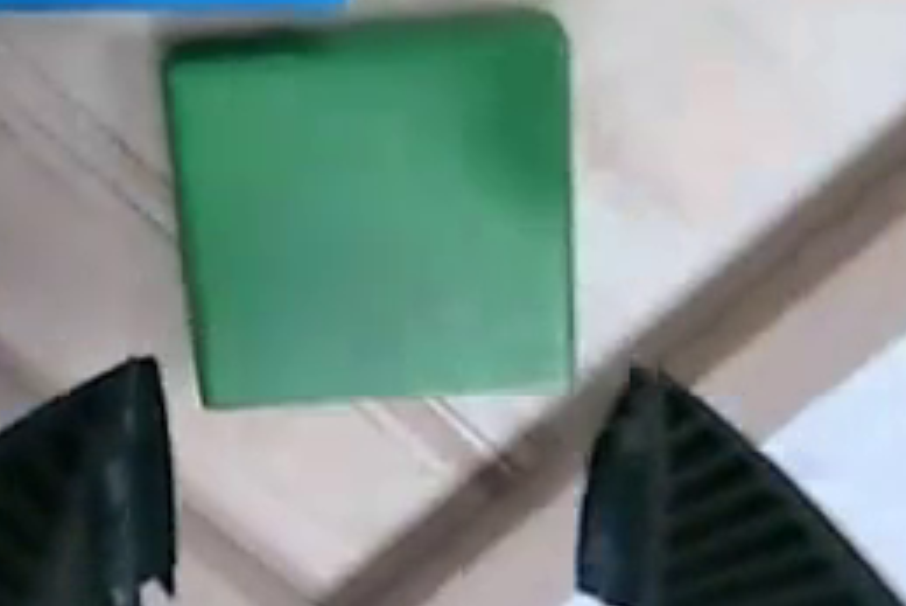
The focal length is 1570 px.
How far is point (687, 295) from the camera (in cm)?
15.2
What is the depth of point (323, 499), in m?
0.162
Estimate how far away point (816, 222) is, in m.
0.149
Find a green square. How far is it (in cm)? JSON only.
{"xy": [372, 173], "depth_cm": 14.3}
